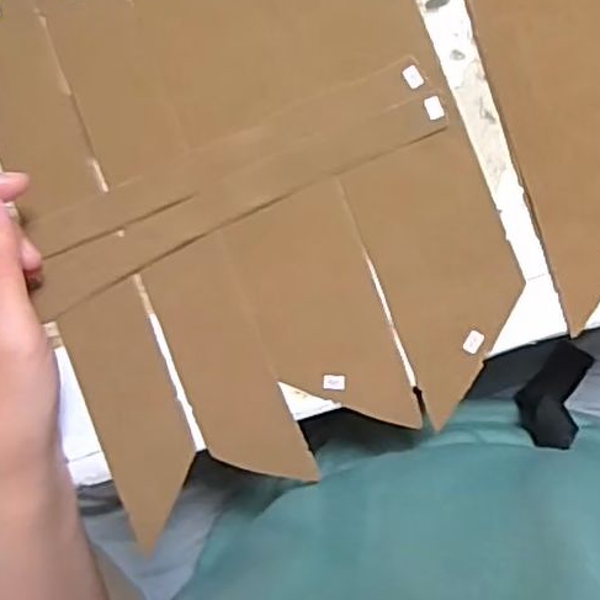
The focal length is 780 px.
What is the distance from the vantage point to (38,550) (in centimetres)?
30.3

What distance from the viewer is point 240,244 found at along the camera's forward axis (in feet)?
1.037

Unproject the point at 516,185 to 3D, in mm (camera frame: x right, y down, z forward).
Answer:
(87, -47, 312)

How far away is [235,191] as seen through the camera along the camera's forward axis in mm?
317

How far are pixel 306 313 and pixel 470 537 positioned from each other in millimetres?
104

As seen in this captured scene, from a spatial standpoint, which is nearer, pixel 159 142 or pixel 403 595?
pixel 403 595

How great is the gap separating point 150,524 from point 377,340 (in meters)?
0.122

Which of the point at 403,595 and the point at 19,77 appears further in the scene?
the point at 19,77

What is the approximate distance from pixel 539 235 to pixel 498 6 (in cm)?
9.3

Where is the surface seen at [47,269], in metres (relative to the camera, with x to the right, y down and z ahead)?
(-0.106, -0.013, 0.323)

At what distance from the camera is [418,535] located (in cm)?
29.4

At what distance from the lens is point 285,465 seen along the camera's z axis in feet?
1.099

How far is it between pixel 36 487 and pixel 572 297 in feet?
0.716

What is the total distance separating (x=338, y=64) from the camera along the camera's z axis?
12.27 inches

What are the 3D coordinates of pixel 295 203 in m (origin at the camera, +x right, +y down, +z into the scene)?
(-0.002, -0.040, 0.316)

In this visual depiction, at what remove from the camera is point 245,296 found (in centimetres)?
31.7

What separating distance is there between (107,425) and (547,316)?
0.612 feet

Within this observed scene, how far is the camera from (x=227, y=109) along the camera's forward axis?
0.317 metres

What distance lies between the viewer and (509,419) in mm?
464

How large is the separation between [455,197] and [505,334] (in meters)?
0.059
